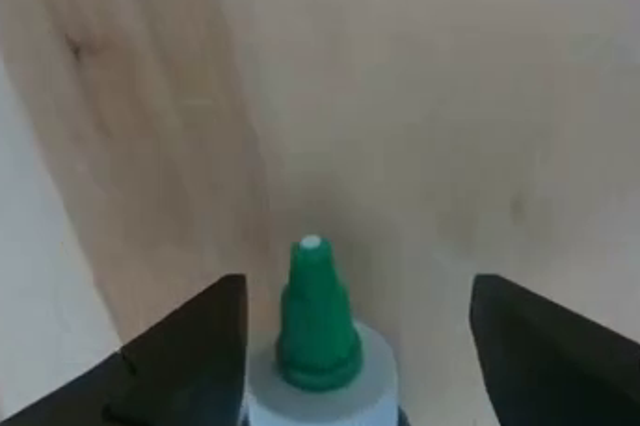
**Question:** length the cap at pixel (315,311) please
[inches] Round it.
**Answer:** 1

**Question:** distance from camera to the green-capped bottle at pixel (320,397), in inches? Round it.
**Answer:** 4

**Question:** Checking: how far is the cap at pixel (315,311) from my camera right now, in inches? Round it.
**Answer:** 4

**Question:** In this image, is the cap at pixel (315,311) narrower than 1in?
**Answer:** Yes

